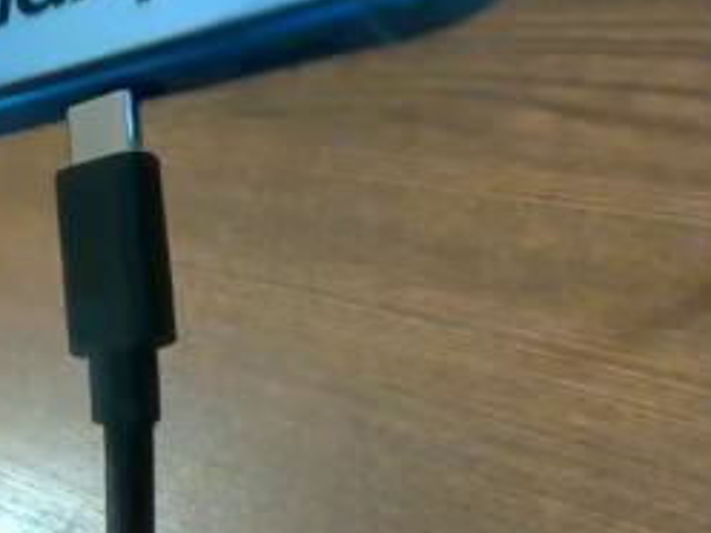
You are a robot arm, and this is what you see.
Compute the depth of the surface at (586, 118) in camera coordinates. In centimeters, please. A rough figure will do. 32 centimeters
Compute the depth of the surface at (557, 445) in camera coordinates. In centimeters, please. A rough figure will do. 30 centimeters
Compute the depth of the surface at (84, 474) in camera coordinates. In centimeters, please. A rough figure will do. 37 centimeters
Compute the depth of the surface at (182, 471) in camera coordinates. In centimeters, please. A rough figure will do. 35 centimeters
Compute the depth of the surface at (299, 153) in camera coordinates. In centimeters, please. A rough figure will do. 36 centimeters
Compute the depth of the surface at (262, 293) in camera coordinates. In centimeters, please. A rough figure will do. 35 centimeters
